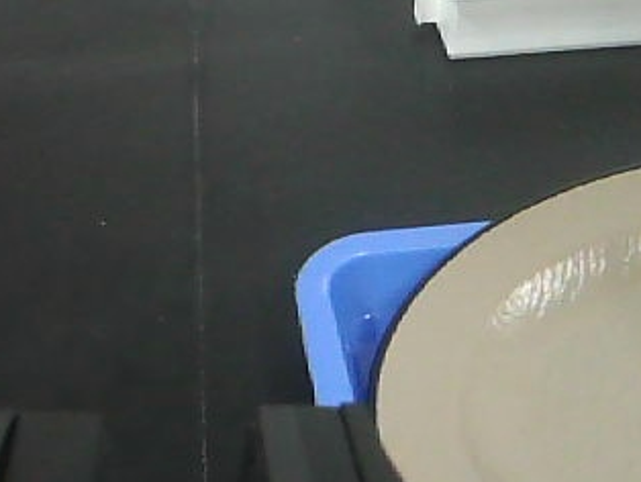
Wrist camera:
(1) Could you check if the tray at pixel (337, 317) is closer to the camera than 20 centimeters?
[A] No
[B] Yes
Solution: A
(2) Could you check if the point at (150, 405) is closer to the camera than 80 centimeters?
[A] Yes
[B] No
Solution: A
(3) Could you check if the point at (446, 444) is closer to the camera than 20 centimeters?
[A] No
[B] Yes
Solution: A
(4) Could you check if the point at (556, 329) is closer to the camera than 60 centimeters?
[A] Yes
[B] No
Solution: A
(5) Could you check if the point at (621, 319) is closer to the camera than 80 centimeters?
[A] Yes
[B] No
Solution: A
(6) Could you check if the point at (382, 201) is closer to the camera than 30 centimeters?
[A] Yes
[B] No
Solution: B
